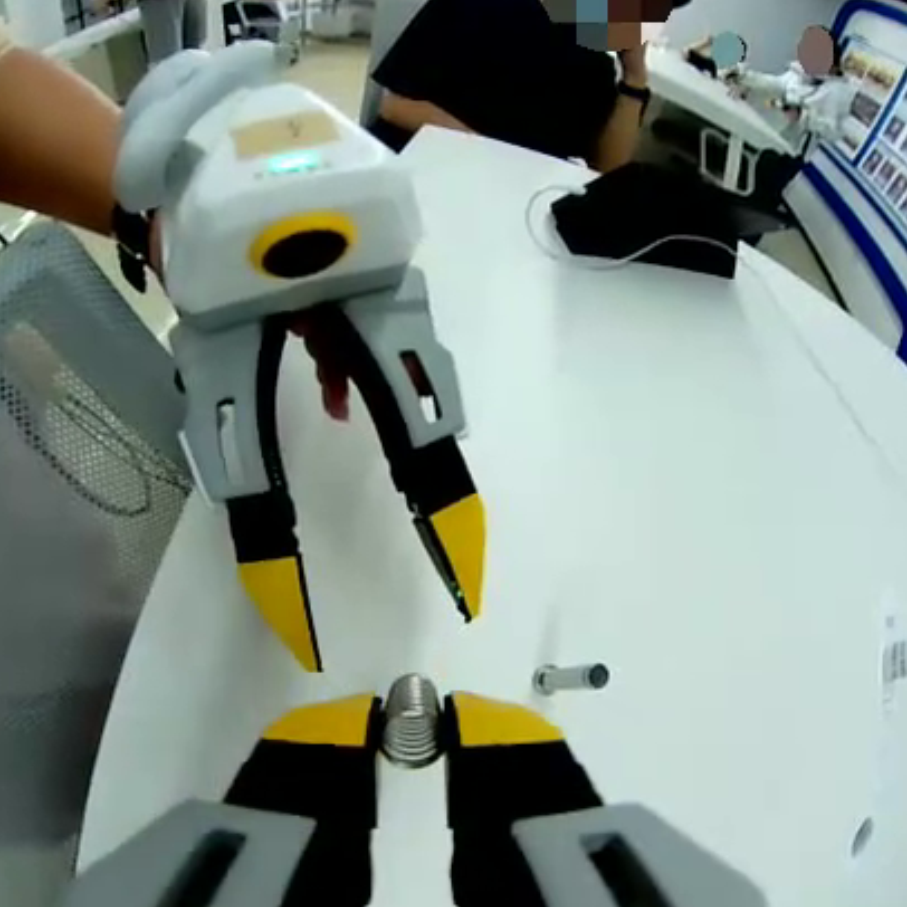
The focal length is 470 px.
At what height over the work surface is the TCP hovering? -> 0.105m.
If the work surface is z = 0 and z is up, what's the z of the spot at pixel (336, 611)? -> 0.000m.
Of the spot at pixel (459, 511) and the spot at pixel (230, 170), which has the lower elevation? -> The spot at pixel (459, 511).
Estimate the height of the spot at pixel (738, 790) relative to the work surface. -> 0.000m.
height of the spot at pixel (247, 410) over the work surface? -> 0.113m.
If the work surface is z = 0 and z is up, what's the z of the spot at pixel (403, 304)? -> 0.124m.
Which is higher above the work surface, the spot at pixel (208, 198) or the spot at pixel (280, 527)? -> The spot at pixel (208, 198).
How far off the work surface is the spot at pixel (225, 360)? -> 0.122m.
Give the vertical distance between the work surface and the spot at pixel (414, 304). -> 0.124m.
